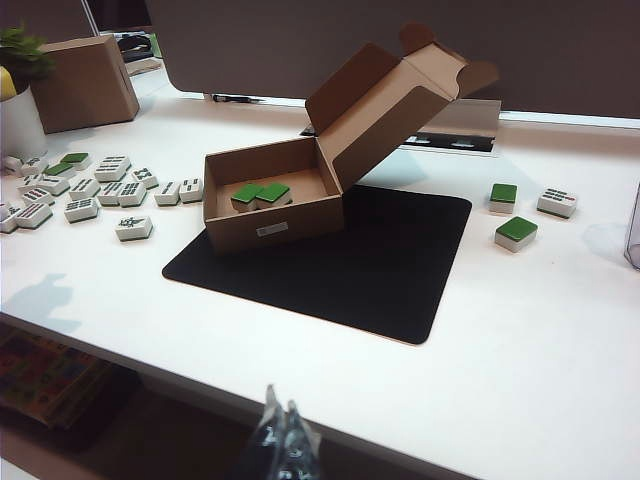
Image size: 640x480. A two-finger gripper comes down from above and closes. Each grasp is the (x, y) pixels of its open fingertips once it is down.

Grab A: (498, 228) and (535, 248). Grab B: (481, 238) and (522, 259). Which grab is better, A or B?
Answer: A

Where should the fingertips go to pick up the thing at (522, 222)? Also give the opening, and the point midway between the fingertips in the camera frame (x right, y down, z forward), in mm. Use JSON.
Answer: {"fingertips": [[477, 234], [549, 251]], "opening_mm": 88, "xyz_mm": [240, 5, 588]}

